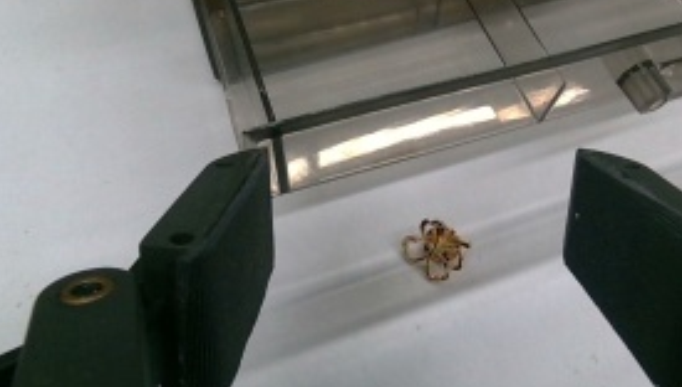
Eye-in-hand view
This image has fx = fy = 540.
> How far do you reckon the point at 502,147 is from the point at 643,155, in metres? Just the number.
0.051
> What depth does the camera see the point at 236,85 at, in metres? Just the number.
0.136
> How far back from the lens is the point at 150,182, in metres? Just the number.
0.174
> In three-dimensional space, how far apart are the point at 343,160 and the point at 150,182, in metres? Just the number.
0.076
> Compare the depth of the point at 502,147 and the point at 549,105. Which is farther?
point at 502,147
